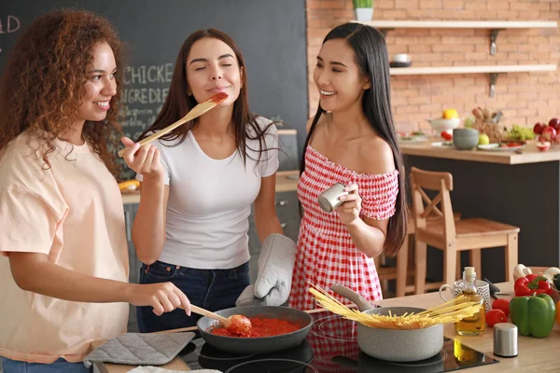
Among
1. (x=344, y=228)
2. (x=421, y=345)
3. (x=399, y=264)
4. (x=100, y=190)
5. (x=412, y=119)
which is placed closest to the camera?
(x=421, y=345)

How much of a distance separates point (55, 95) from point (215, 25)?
11.8ft

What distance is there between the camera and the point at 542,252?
4195 mm

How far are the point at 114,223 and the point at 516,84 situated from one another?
5.63 m

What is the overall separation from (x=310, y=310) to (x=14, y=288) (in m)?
0.81

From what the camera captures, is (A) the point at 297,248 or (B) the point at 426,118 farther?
(B) the point at 426,118

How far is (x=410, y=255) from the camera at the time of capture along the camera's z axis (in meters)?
4.87

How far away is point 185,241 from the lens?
7.00 feet

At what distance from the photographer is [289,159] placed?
5293 mm

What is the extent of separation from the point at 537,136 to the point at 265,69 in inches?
76.6

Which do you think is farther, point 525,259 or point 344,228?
point 525,259

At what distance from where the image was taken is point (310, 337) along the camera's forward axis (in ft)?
5.55

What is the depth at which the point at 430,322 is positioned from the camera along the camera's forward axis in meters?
1.51

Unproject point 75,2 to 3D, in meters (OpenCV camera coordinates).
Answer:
(-1.33, -1.20, 4.72)

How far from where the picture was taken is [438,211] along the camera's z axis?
4137 mm

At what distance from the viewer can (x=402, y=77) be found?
615 centimetres

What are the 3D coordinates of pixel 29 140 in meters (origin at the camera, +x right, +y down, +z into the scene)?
(-0.58, -0.11, 1.67)

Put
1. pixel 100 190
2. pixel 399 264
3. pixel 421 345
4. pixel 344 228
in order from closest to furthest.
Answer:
pixel 421 345
pixel 100 190
pixel 344 228
pixel 399 264

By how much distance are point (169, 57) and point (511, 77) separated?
3337mm

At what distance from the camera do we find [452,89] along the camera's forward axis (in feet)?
21.0

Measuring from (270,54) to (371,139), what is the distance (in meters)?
3.34

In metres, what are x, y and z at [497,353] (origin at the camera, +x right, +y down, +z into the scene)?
(0.47, 0.36, 1.57)

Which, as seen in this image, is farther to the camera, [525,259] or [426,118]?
[426,118]
